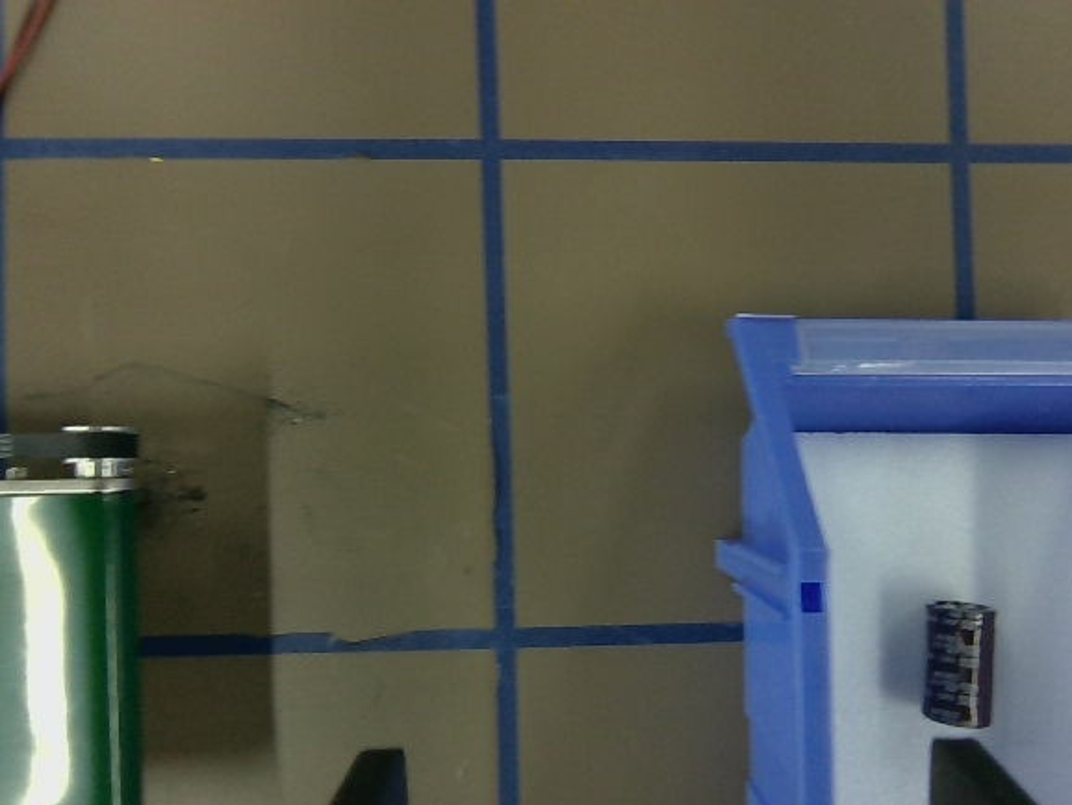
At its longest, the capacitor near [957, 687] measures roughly 5.7 cm.
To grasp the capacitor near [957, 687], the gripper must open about 2.9 cm.
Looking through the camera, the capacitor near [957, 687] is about 39.7 cm away.
